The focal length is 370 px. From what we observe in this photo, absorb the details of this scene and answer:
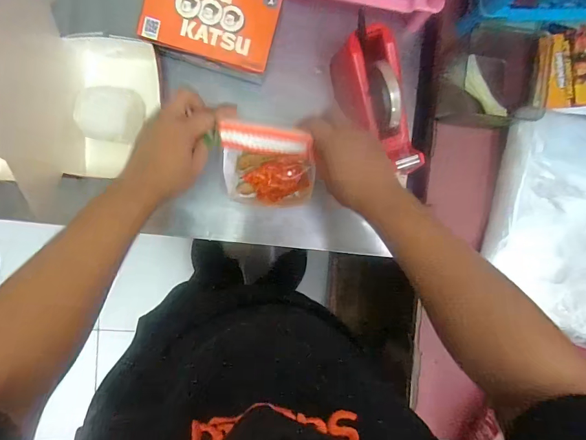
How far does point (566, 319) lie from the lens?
0.532 m

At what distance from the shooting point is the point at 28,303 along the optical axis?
0.313 m

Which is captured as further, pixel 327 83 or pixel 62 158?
pixel 327 83

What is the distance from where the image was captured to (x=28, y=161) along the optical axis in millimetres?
411

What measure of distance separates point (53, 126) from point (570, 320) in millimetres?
725

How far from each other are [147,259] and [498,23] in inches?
41.77

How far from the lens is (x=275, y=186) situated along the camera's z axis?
21.18 inches

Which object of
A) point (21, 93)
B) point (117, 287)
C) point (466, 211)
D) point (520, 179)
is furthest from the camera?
point (117, 287)

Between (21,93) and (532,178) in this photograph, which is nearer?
(21,93)

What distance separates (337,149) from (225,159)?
7.40 inches

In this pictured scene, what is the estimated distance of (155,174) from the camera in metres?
0.395

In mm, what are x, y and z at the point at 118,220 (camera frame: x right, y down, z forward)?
(-175, 0, 373)

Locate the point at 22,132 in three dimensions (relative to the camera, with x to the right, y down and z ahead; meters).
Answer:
(-0.288, -0.093, 0.398)

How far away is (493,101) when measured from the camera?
1.751 ft

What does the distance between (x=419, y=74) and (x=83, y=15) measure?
495 mm

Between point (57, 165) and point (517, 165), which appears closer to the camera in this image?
point (57, 165)

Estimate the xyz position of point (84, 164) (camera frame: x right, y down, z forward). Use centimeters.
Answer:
(-29.8, -7.9, 53.4)

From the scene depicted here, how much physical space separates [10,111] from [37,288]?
192mm

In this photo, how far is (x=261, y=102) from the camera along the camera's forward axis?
1.834 feet

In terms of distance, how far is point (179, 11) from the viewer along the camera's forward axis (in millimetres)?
481

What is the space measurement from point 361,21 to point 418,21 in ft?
0.474

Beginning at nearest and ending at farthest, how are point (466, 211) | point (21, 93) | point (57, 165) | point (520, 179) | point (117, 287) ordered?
1. point (21, 93)
2. point (57, 165)
3. point (520, 179)
4. point (466, 211)
5. point (117, 287)

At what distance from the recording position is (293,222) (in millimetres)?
573
